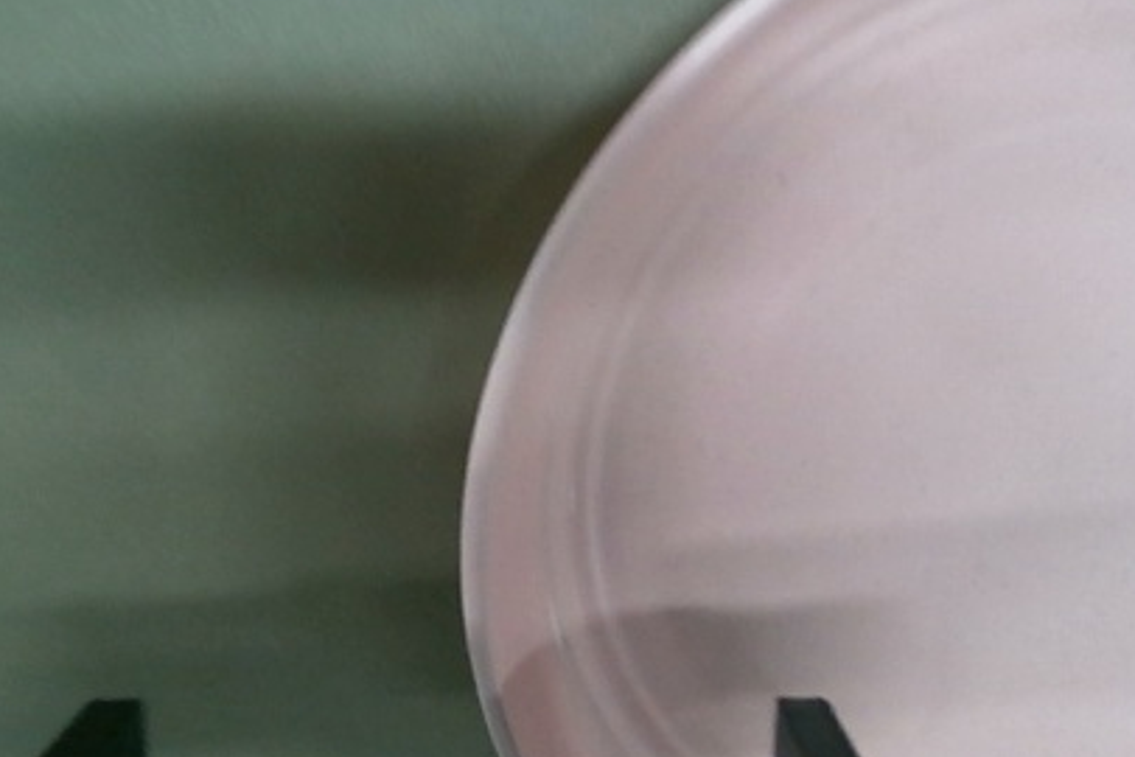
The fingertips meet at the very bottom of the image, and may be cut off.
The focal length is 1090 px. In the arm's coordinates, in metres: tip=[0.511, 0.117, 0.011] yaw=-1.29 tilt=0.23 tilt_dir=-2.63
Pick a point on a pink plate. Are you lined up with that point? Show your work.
Pink plate: at (954, 379)
Going straight down, the gripper lands at: (462, 666)
Error right in the picture ≈ 0.077 m
Error up in the picture ≈ 0.047 m
Picture right, in the arm's axes = (cos(yaw), sin(yaw)) = (cos(-1.29), sin(-1.29)) = (0.277, -0.961)
Picture up, in the arm's axes = (-sin(yaw), cos(yaw)) = (0.961, 0.277)
Move = error right × picture right + error up × picture up = 0.077 × (0.277, -0.961) + 0.047 × (0.961, 0.277) = (0.066, -0.061) m
Goal = tip + move = (0.511, 0.117) + (0.066, -0.061) = (0.577, 0.056) m
Length of the move = √(0.066² + (-0.061)²) = 0.090 m
Lined up (within 0.02 m)? 0.090 ≥ 0.02, so no
